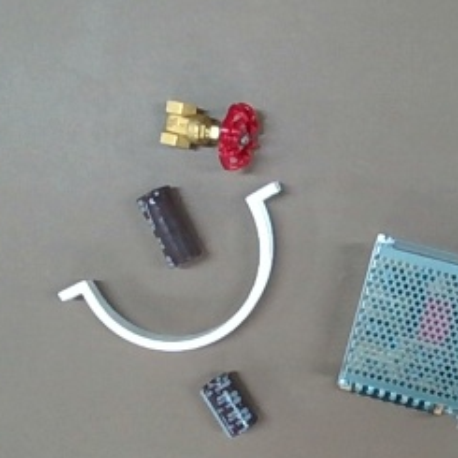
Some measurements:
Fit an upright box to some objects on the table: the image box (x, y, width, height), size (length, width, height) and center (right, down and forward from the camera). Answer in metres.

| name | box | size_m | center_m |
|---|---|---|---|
| brass valve | [161, 101, 99, 69] | [0.073, 0.046, 0.043] | [-0.014, -0.071, 0.570] |
| black terminal block | [136, 185, 68, 82] | [0.062, 0.029, 0.025] | [-0.044, -0.001, 0.589] |

